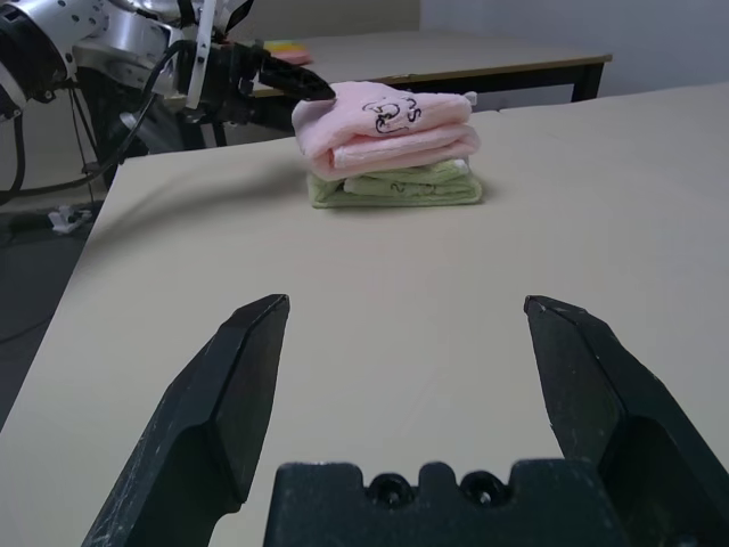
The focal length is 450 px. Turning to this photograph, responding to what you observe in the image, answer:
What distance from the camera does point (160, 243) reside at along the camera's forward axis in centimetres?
41.3

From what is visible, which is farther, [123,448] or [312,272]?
[312,272]

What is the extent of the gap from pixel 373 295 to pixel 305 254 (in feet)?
0.276

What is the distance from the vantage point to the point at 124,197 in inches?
19.88

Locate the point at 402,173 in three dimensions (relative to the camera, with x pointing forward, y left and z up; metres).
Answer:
(0.449, -0.045, 0.100)

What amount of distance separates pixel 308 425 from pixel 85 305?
0.682ft

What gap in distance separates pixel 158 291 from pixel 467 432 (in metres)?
0.249

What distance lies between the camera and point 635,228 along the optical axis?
1.328 feet

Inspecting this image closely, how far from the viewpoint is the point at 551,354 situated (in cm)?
10.8

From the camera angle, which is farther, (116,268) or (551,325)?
(116,268)

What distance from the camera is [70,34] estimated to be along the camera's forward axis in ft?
1.187

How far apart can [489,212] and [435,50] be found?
1.267 metres

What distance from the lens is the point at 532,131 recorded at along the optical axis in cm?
67.4

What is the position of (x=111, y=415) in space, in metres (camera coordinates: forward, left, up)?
(0.243, 0.134, -0.077)

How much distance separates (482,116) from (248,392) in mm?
757

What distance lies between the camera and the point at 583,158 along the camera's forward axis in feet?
1.850

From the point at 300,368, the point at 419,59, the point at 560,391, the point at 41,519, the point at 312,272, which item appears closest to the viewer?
the point at 560,391

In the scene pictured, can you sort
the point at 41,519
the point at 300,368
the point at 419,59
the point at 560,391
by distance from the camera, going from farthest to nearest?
1. the point at 419,59
2. the point at 300,368
3. the point at 41,519
4. the point at 560,391

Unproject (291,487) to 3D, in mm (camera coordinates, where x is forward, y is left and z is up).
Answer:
(61, 9, -29)

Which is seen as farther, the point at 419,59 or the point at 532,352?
the point at 419,59

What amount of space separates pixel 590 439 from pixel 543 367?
27 mm

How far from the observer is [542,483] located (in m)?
0.059

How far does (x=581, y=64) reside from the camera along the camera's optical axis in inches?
48.80
